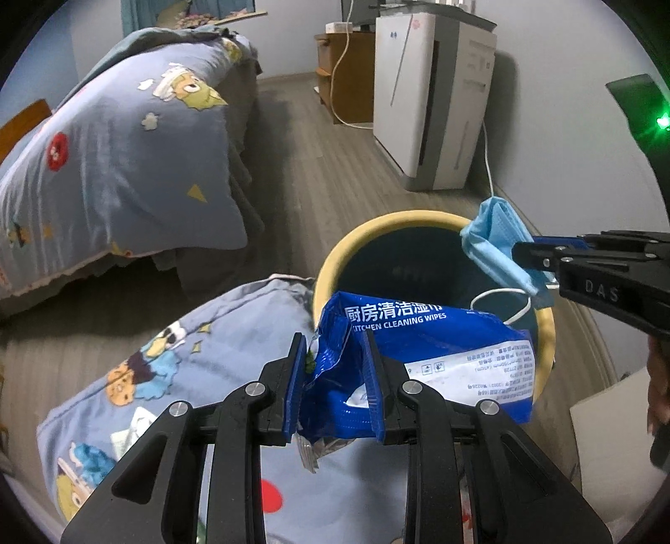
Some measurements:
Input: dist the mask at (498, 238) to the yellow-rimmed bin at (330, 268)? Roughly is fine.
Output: From the mask at (498, 238) to the yellow-rimmed bin at (330, 268) it is 0.15 metres.
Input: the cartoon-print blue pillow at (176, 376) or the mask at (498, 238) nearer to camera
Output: Of the cartoon-print blue pillow at (176, 376) and the mask at (498, 238), the one in front from the camera's view is the mask.
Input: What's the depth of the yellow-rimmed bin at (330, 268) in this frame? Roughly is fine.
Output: Looking through the camera, the yellow-rimmed bin at (330, 268) is about 0.25 metres away.
